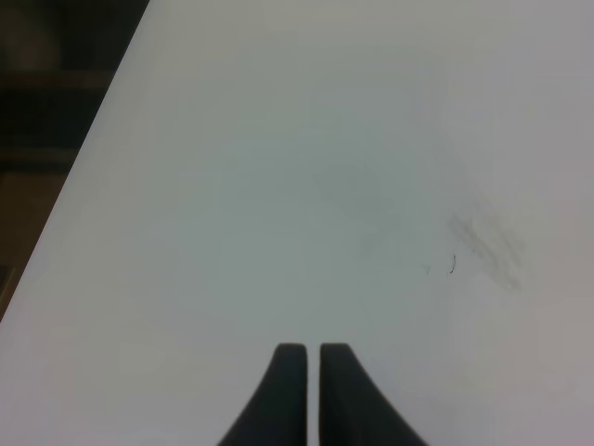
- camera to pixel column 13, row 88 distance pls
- roughly 135.9 centimetres
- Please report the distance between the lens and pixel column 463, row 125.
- roughly 42.1 centimetres
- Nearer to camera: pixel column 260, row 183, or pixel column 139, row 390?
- pixel column 139, row 390
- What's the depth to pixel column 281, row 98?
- roughly 45.7 centimetres
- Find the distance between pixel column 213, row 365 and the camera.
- roughly 35.0 centimetres
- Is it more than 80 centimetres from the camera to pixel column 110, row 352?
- no
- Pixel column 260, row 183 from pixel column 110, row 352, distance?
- roughly 15.4 centimetres
